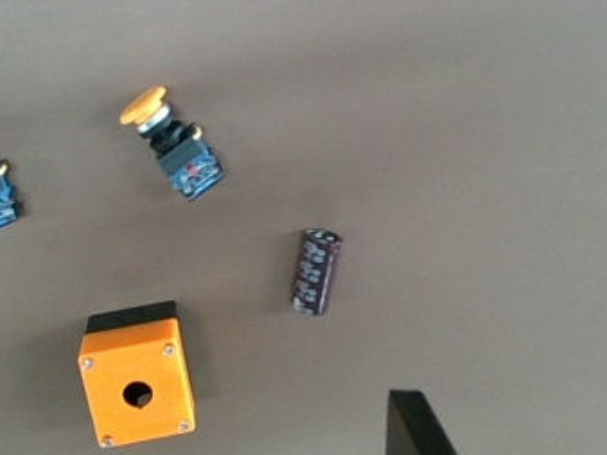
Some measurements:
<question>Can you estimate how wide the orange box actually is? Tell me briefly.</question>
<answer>Around 3.0 inches across.</answer>
